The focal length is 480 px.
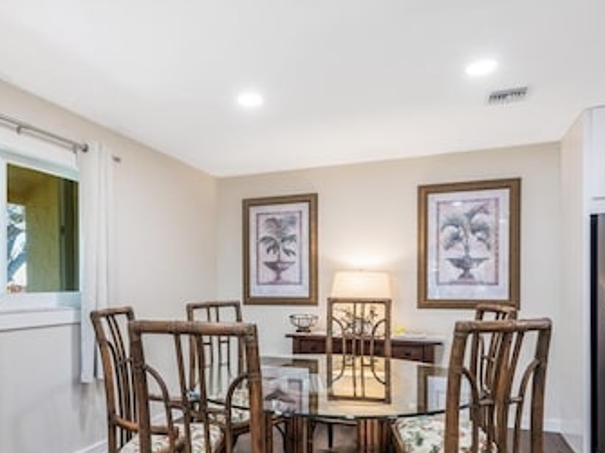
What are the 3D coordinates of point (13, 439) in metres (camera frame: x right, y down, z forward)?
(-1.65, 1.22, 2.49)

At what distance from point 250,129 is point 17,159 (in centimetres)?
158

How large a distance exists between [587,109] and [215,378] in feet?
9.68

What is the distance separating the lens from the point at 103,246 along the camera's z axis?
3.11 metres

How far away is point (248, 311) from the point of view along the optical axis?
4.80 m

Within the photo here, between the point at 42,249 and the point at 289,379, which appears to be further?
the point at 42,249

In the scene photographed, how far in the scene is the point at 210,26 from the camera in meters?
2.19

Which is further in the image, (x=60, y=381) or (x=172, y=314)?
(x=172, y=314)

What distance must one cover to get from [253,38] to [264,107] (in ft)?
2.87

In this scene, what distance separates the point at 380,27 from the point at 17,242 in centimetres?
234

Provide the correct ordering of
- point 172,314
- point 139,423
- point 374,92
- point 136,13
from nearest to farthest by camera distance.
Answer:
point 139,423 → point 136,13 → point 374,92 → point 172,314

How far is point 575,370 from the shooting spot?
3.55 m

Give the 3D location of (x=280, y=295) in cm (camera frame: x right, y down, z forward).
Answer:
(-23, 69, 473)

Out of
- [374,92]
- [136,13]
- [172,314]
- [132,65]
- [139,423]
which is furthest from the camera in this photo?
[172,314]

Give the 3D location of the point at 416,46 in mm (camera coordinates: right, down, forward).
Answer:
(520, -839, 2476)

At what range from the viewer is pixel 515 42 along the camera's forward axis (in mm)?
2492

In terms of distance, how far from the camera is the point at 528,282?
4.15 metres

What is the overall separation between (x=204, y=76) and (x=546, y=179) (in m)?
2.96

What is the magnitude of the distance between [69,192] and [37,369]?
1.21m

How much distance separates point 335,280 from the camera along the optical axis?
4.29m

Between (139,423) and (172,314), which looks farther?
(172,314)

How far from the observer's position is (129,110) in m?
3.17

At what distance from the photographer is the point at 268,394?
2.05 metres
